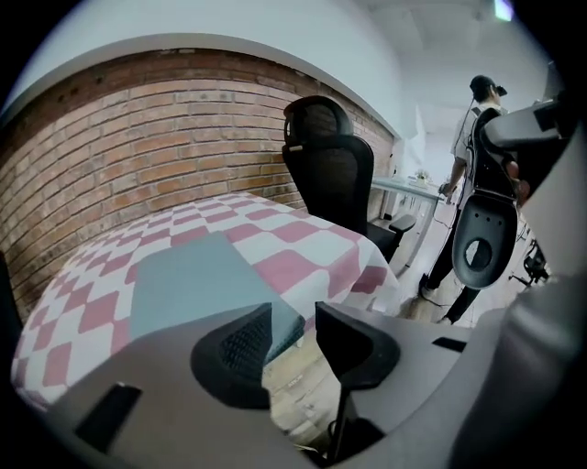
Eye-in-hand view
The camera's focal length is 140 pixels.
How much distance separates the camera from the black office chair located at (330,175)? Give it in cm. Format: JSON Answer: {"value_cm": 45.4}
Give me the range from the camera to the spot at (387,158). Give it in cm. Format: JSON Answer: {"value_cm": 174.8}
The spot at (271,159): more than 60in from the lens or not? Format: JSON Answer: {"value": false}
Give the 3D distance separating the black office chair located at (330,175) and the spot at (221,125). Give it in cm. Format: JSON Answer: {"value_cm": 50.7}
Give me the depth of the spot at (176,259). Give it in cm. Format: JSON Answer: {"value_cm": 14.5}
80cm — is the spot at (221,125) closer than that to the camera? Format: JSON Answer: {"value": true}
